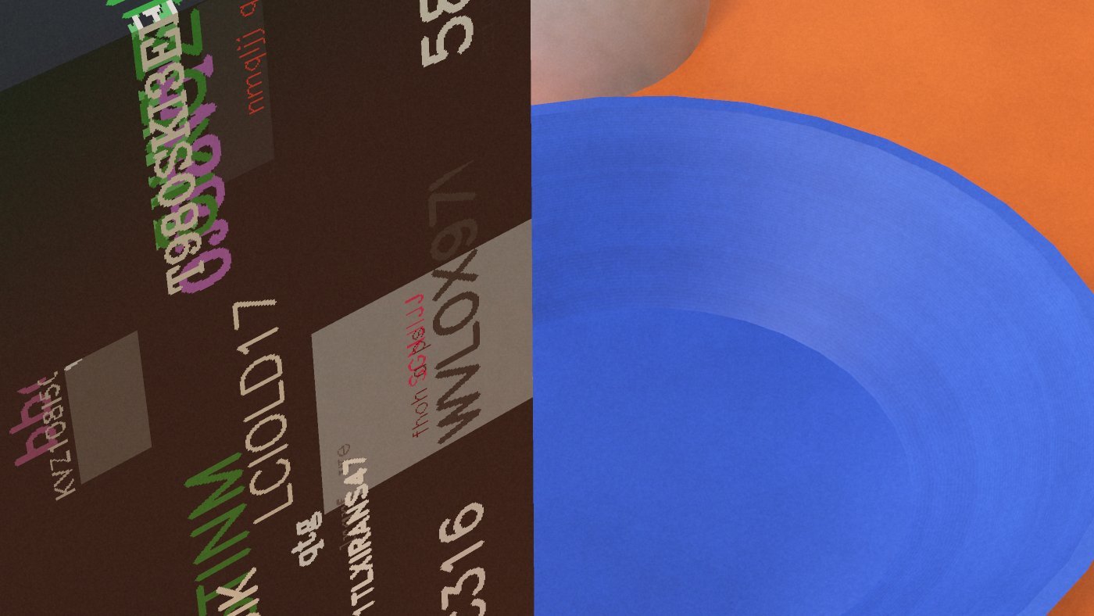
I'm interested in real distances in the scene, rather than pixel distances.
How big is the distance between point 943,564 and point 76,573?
207 millimetres

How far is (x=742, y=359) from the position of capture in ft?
1.565

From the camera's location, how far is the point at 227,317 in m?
0.250

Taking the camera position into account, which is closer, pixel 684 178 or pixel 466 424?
pixel 466 424

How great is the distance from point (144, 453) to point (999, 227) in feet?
0.807

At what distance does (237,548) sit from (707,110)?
9.44 inches

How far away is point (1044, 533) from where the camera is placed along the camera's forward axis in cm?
42.6

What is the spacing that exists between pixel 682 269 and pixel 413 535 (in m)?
0.209

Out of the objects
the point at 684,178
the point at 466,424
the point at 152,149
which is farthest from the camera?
the point at 684,178

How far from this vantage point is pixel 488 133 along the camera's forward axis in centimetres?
26.0

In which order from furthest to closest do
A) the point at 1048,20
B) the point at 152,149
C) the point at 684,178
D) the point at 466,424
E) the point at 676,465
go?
1. the point at 1048,20
2. the point at 684,178
3. the point at 676,465
4. the point at 466,424
5. the point at 152,149

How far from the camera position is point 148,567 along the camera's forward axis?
0.261 m

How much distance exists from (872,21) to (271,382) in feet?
1.035

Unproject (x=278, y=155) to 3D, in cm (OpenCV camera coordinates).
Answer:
(-2.2, -1.3, 24.4)

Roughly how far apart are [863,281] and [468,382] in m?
0.212

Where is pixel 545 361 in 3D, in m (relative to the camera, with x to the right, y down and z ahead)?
(0.000, 0.009, 0.477)

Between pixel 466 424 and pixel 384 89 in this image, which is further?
pixel 466 424

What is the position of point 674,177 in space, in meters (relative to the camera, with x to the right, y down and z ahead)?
(0.022, -0.022, 0.493)

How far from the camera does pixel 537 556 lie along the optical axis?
44.3cm

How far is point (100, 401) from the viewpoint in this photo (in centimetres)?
24.5

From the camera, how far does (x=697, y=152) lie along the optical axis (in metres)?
0.493

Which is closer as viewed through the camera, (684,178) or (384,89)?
(384,89)

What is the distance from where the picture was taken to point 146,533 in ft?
0.847
